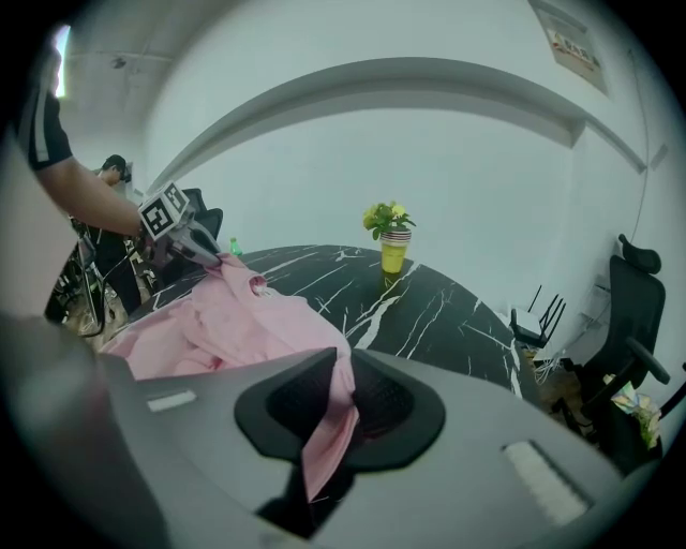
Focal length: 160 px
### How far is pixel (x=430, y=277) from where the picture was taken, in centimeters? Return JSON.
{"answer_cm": 37.0}

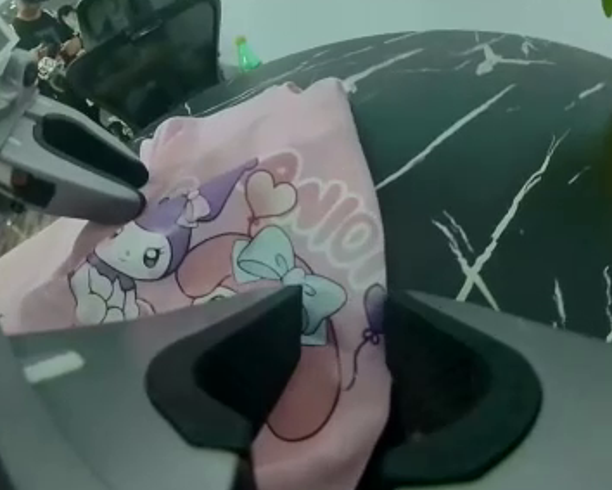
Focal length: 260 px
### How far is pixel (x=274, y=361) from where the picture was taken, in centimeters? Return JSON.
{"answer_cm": 9.4}

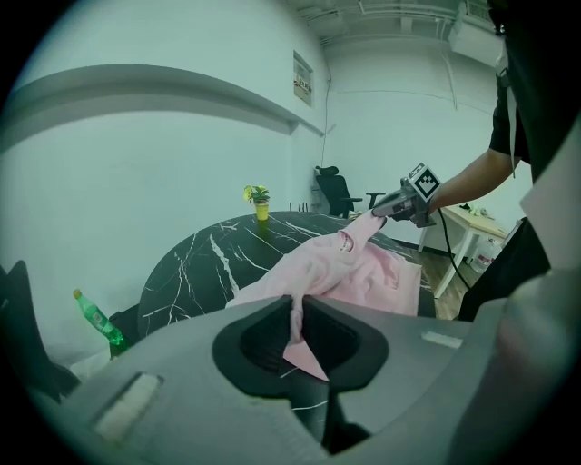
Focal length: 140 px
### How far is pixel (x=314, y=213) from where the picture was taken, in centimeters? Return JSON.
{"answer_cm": 72.3}

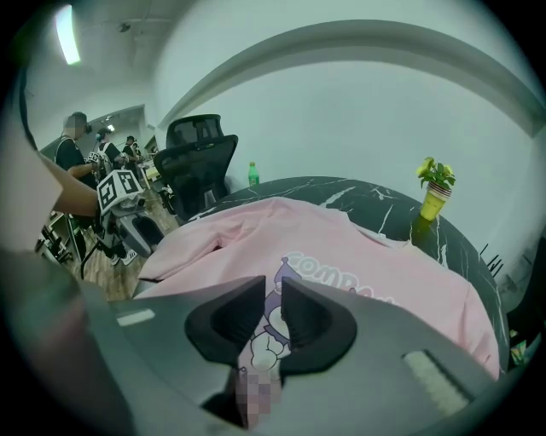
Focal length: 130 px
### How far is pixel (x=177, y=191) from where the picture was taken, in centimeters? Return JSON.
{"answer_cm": 71.1}

